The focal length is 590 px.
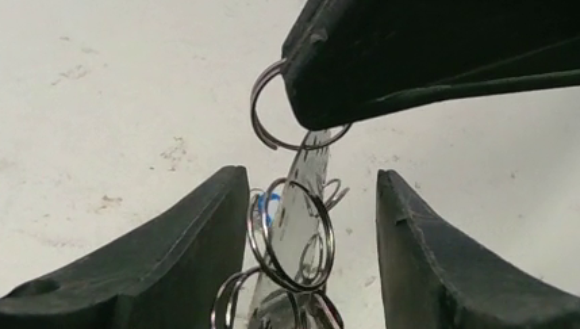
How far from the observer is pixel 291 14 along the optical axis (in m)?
0.650

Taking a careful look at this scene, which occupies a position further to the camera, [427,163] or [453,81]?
[427,163]

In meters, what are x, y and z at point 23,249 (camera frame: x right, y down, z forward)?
(-0.189, 0.060, 0.435)

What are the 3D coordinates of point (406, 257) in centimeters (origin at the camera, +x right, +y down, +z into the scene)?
(1.8, 1.4, 8.9)

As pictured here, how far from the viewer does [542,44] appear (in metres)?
0.100

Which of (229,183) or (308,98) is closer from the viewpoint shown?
(308,98)

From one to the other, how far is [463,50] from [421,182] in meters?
0.409

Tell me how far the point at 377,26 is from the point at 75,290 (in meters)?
0.061

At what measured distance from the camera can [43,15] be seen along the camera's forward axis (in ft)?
2.021

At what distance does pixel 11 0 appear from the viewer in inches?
24.86

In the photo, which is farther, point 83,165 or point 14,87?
point 14,87

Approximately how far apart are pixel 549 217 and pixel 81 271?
47.0 centimetres

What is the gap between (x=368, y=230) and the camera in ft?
1.523

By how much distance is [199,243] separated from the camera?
0.096 m

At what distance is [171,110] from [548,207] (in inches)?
13.50

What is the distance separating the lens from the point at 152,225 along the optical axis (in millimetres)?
105

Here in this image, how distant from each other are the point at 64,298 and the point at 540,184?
502 millimetres

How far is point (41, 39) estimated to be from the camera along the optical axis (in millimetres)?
591

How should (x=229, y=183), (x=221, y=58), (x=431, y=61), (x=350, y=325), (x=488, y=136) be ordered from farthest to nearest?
(x=221, y=58) → (x=488, y=136) → (x=350, y=325) → (x=229, y=183) → (x=431, y=61)

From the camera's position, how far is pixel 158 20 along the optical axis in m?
0.625

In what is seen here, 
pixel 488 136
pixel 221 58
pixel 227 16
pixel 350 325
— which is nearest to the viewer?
pixel 350 325

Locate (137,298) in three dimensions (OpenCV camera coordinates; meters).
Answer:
(-0.018, 0.015, 0.071)

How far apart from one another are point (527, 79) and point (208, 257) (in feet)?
0.213
